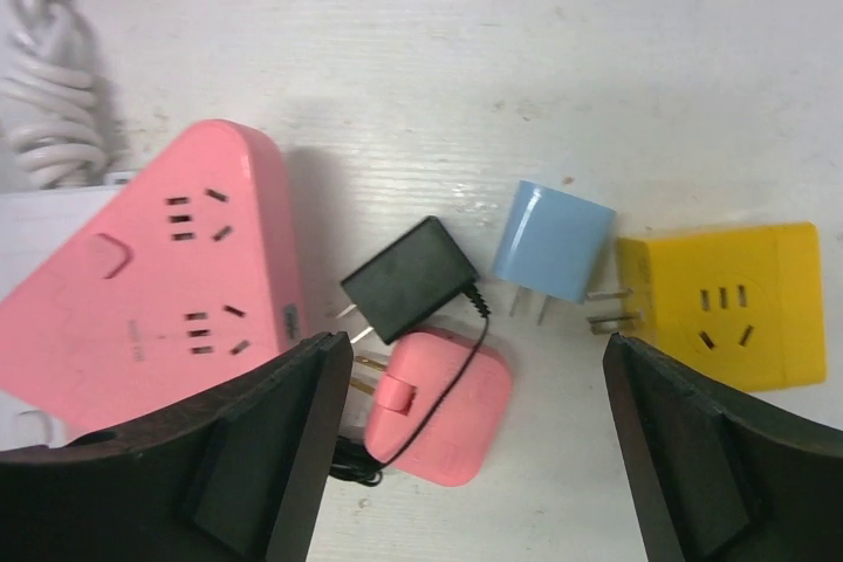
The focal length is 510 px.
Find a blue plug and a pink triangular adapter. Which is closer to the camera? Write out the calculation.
Blue plug: pixel (554, 242), depth: about 20.9 cm
Pink triangular adapter: pixel (158, 281), depth: about 18.2 cm
Depths: 18.2 < 20.9
Closer: pink triangular adapter
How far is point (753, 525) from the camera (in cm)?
7.1
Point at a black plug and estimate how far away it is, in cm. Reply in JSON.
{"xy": [409, 279], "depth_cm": 21.3}
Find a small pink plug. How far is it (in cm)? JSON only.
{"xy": [444, 404], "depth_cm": 22.7}
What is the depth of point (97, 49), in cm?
23.2
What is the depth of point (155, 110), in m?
0.234
